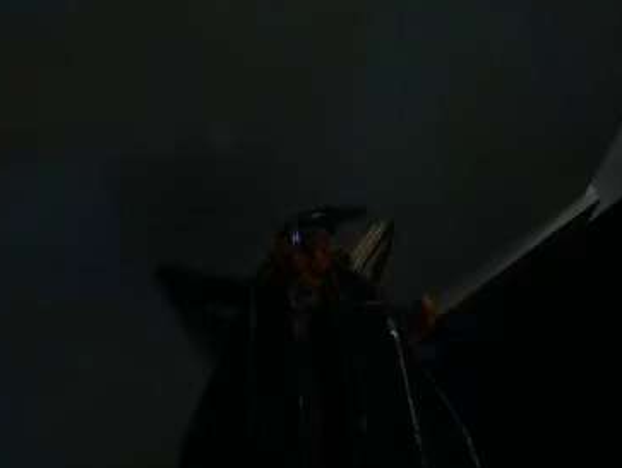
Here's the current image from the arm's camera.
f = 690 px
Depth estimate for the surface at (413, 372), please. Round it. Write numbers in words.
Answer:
Eight centimetres
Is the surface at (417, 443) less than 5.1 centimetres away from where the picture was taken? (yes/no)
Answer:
No
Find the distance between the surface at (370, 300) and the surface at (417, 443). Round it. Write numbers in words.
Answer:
Two centimetres
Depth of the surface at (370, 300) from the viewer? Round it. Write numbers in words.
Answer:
Nine centimetres
